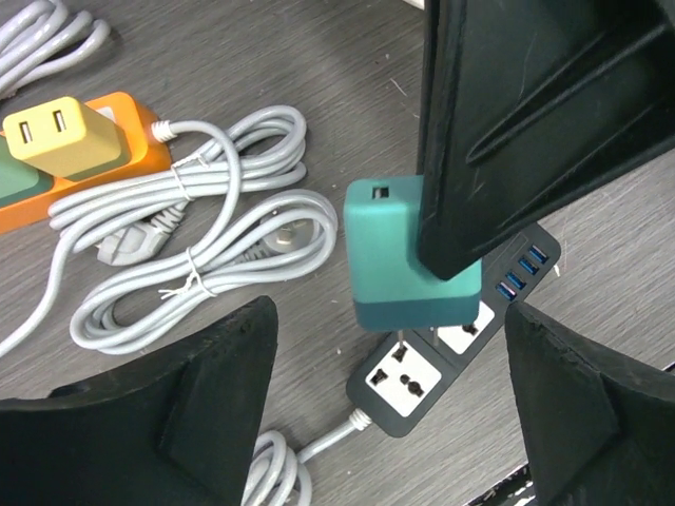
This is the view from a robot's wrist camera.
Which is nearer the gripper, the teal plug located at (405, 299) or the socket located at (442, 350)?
the teal plug
